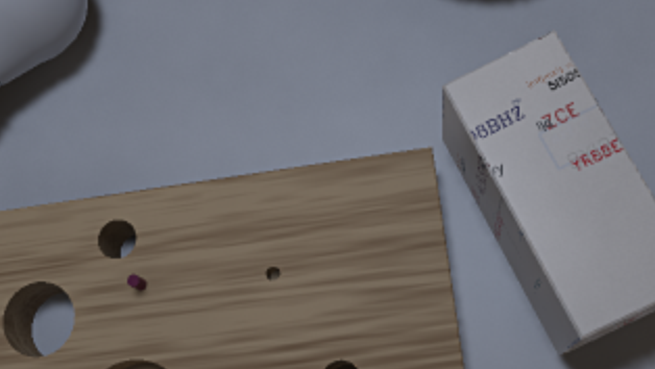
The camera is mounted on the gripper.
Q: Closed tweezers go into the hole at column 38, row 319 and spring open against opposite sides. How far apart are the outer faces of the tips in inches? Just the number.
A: 1.0
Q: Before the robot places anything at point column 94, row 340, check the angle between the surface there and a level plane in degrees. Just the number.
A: 0
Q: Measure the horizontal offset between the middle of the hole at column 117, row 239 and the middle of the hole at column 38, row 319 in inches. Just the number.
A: 1.5
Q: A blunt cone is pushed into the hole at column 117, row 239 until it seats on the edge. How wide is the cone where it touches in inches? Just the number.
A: 0.5
